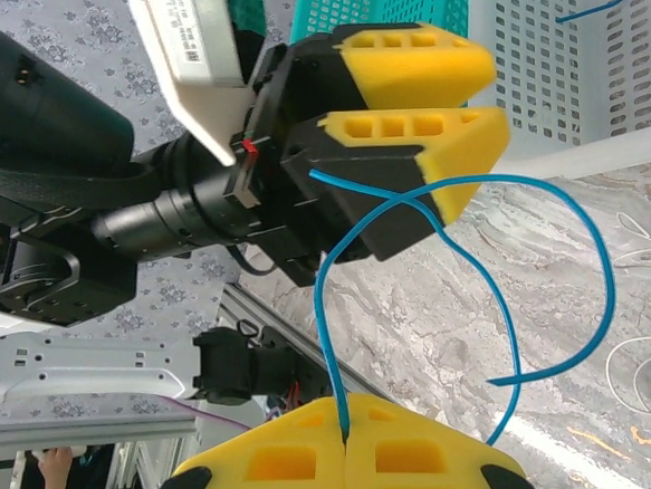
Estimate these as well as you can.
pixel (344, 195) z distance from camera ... 147 mm.
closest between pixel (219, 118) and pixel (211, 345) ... Pixel (219, 118).
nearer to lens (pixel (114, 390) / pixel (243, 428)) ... Pixel (114, 390).
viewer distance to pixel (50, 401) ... 742 mm.
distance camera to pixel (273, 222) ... 169 mm.
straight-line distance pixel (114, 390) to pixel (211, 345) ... 111 mm.
